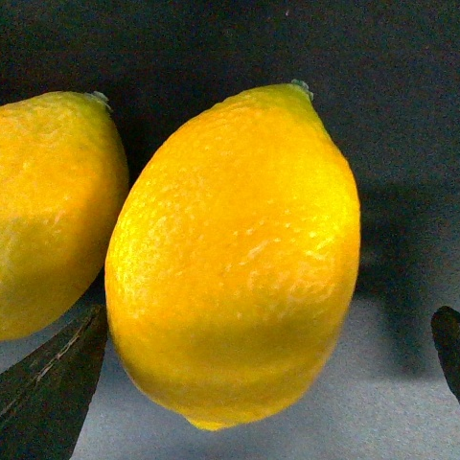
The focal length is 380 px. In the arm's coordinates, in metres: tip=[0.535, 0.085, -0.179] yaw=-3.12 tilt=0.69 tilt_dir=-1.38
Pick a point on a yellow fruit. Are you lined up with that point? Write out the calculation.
Yellow fruit: pixel (21, 212)
Going straight down, the gripper lands at: (266, 320)
Error right in the image ≈ -0.058 m
Error up in the image ≈ 0.025 m
Image right, in the arm's axes = (cos(yaw), sin(yaw)) = (cos(-3.12), sin(-3.12)) = (-1.000, -0.022)
Image up, in the arm's axes = (-sin(yaw), cos(yaw)) = (0.022, -1.000)
Move = error right × image right + error up × image up = -0.058 × (-1.000, -0.022) + 0.025 × (0.022, -1.000) = (0.059, -0.024) m
Target = tip + move = (0.535, 0.085) + (0.059, -0.024) = (0.594, 0.061) m
Distance to move = √(0.059² + (-0.024)²) = 0.064 m
Lined up (within 0.02 m)? 0.064 ≥ 0.02, so no
